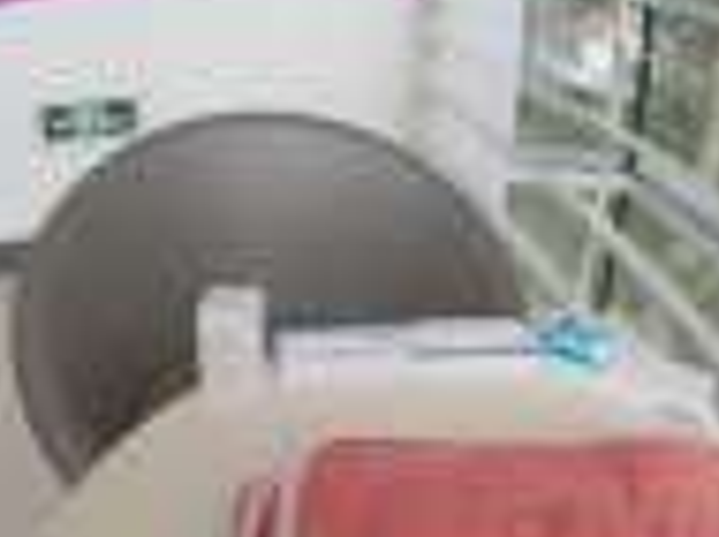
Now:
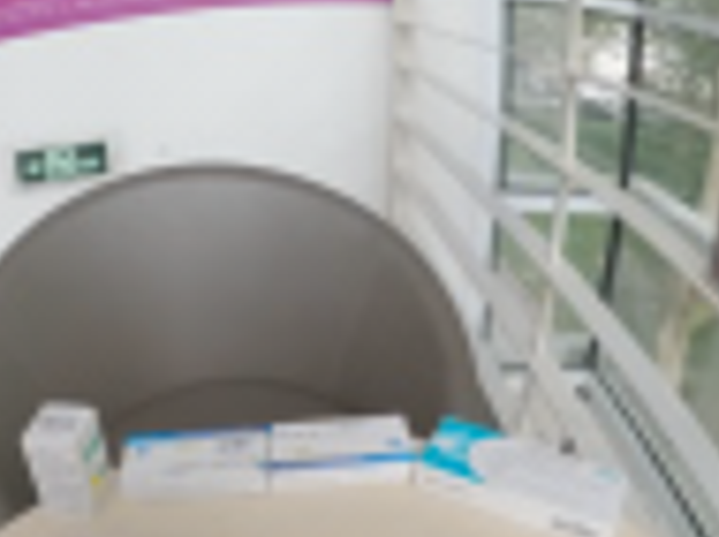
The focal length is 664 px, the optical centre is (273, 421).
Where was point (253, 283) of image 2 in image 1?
[316, 226]
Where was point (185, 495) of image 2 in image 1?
[342, 379]
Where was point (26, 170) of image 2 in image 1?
[51, 125]
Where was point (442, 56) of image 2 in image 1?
[468, 29]
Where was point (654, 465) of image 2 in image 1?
hidden
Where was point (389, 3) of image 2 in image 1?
out of view
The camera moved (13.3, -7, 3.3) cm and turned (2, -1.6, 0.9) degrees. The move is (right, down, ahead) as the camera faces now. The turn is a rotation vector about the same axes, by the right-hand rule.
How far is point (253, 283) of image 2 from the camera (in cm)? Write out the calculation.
Match in image 1: (316, 226)
Lens distortion: small
Without the rotation = (316, 226) rotated by (-2, 1.6, -0.9) degrees = (331, 250)
Disparity in x = 331 - 253 = 78 px
Pixels from centre = 331 - 273 = 58 px
Depth = (focal length * move right - pixels from centre * move ahead) / disparity = (664 * 13.3 - 58 * 3.3) / 78 = (8831.2 - 191.4) / 78 = 8639.8 / 78 = 110.8 cm
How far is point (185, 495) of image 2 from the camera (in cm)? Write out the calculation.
Match in image 1: (342, 379)
Lens distortion: small
Without the rotation = (342, 379) rotated by (-2, 1.6, -0.9) degrees = (360, 401)
Disparity in x = 360 - 185 = 175 px
Pixels from centre = 360 - 273 = 87 px
Depth = (focal length * move right - pixels from centre * move ahead) / disparity = (664 * 13.3 - 87 * 3.3) / 175 = (8831.2 - 287.1) / 175 = 8544.1 / 175 = 48.8 cm
